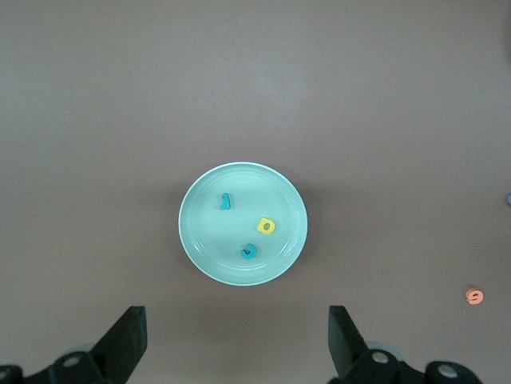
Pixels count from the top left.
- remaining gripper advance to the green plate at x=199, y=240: 32.7 centimeters
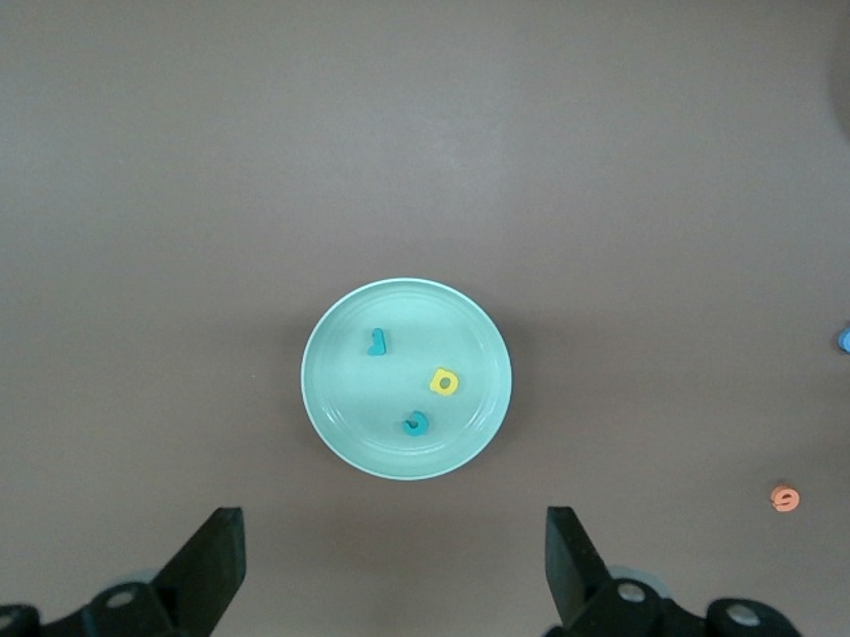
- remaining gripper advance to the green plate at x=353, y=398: 34.1 centimeters
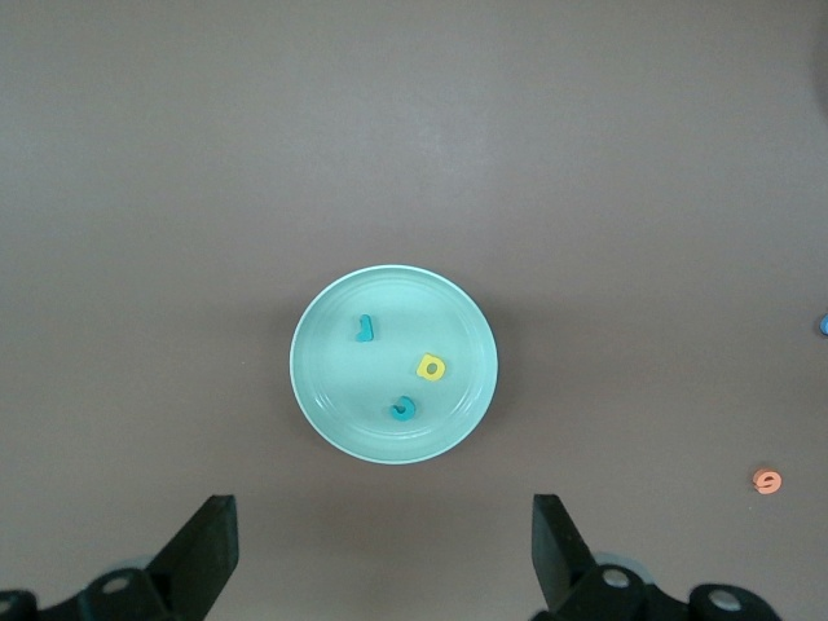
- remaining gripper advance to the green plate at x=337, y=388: 33.4 centimeters
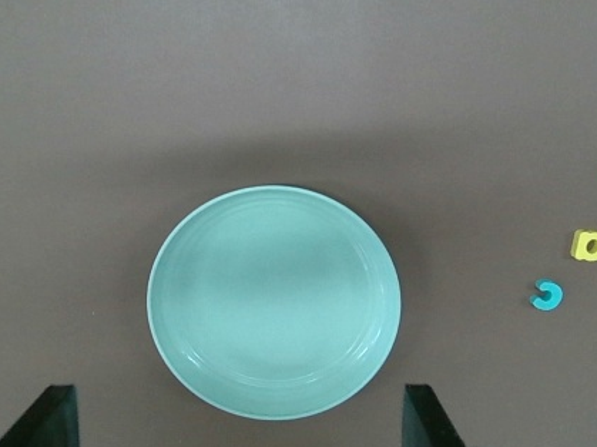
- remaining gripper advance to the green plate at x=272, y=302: 28.3 centimeters
